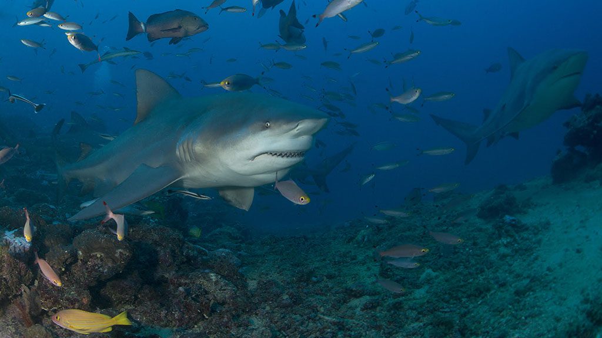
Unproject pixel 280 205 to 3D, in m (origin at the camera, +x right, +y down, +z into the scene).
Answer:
(-2.93, 5.16, 43.59)

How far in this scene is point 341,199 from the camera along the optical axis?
65188mm

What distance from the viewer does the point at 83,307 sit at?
3.22m

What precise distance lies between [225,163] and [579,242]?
200 inches

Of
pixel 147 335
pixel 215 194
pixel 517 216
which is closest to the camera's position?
pixel 147 335

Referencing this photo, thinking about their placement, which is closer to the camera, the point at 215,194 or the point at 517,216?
the point at 517,216

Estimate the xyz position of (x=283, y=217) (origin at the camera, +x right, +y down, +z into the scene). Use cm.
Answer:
(-221, 605, 3831)

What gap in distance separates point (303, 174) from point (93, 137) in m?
10.5

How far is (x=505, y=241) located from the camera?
214 inches

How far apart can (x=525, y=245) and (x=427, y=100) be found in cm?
573

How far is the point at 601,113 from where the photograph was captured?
852 centimetres

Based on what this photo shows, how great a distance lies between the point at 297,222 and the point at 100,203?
31190mm

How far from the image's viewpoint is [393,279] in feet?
15.2

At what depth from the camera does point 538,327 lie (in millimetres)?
2881

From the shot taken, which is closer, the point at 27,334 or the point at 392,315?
the point at 27,334

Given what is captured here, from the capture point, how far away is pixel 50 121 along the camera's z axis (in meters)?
58.3

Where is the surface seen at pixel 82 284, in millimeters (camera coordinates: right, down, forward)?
(-2327, 1231, 3311)

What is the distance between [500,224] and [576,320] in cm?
382

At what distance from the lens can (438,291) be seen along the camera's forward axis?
161 inches

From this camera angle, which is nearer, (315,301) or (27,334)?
(27,334)

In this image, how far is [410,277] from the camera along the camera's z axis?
4.70m

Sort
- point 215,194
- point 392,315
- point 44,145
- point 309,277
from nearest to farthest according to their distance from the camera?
point 392,315 < point 309,277 < point 44,145 < point 215,194

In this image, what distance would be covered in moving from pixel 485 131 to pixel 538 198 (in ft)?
7.44
